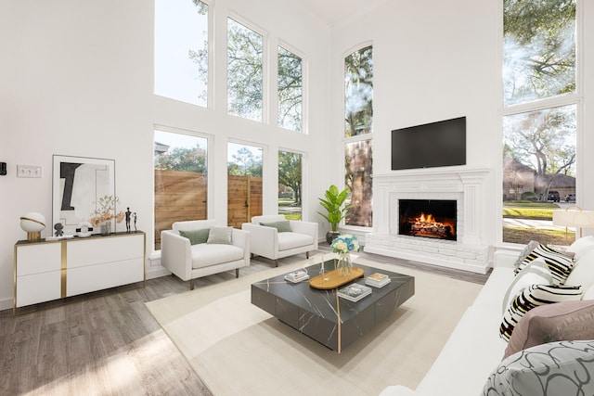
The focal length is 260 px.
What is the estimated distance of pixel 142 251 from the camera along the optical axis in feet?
10.6

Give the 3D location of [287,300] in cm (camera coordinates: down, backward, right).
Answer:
(81, -203, -8)

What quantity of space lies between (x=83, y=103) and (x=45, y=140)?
2.01 ft

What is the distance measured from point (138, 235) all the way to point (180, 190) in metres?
1.10

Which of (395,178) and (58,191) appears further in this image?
(395,178)

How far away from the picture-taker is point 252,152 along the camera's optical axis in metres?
5.11

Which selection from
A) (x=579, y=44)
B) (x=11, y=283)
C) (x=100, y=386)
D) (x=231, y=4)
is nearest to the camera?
(x=100, y=386)

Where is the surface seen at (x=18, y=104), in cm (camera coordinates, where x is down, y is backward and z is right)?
(-103, -281, -306)

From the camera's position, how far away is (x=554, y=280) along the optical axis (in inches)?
62.6

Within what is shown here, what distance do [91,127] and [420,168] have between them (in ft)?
17.3

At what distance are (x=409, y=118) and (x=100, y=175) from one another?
5266 mm

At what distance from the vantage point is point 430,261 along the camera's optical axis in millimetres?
4352

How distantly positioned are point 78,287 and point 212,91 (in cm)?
337

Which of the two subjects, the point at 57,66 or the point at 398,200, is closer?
the point at 57,66

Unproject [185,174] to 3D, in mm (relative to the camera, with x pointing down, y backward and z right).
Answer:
(-377, -4168, -1815)

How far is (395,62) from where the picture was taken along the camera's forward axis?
5.32 meters

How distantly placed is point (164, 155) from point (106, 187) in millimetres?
930

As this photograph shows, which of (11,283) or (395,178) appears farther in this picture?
(395,178)

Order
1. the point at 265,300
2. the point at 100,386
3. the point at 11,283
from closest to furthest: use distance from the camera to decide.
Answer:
the point at 100,386
the point at 265,300
the point at 11,283

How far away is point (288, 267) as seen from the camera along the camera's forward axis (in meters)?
4.05

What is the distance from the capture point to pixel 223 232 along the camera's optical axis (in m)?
3.74

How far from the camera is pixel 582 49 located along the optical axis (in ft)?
11.7

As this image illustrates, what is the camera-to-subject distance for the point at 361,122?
6008 mm
